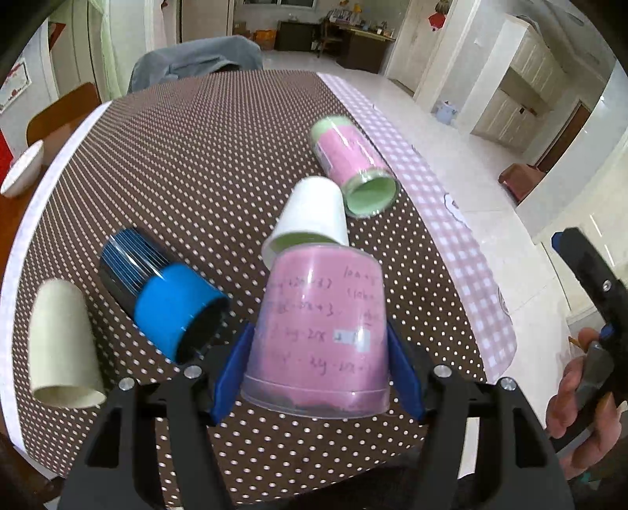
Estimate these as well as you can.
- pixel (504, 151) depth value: 9 ft.
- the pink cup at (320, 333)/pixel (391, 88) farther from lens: Pixel (391, 88).
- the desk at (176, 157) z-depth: 1 ft.
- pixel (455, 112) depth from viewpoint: 7 ft.
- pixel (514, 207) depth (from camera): 6 ft.
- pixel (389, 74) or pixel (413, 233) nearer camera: Pixel (413, 233).
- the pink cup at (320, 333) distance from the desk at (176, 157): 1 ft.
